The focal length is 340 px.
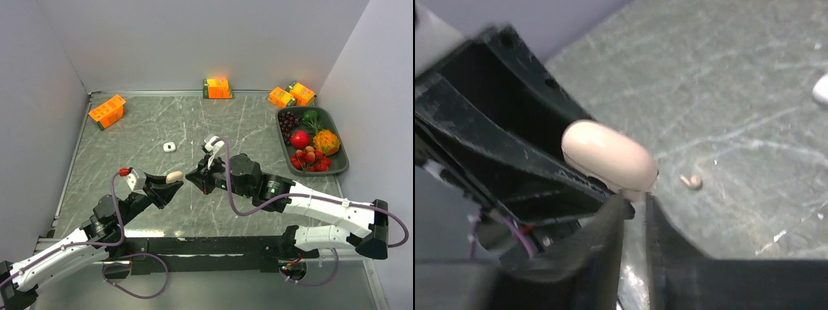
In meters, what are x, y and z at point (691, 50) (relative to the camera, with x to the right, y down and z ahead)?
(0.117, -0.173, 0.557)

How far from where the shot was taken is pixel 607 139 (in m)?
0.172

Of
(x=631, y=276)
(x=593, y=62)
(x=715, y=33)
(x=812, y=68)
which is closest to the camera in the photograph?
(x=631, y=276)

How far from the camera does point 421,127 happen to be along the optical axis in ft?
0.572

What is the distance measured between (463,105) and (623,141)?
0.082 meters

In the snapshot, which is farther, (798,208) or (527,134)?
(798,208)

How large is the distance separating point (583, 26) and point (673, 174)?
39.4 cm

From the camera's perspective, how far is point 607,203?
135 mm

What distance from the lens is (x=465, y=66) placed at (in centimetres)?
18.9

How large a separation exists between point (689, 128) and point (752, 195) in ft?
0.439

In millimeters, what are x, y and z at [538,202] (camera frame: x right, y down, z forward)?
(-51, 29, 211)

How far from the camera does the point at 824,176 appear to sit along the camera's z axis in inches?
15.48

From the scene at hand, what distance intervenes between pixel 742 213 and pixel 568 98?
0.960ft

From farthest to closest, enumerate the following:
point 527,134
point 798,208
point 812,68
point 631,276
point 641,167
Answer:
point 812,68, point 631,276, point 798,208, point 527,134, point 641,167

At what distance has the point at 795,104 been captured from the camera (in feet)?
1.470

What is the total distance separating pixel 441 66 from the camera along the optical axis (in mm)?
182

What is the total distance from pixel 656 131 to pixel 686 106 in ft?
0.200

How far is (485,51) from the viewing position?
0.633 ft

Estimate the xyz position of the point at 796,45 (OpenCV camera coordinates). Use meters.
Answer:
(0.263, -0.165, 0.490)

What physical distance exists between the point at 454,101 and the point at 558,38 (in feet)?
1.822

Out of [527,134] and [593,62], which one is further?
[593,62]

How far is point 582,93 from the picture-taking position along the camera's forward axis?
23.64 inches
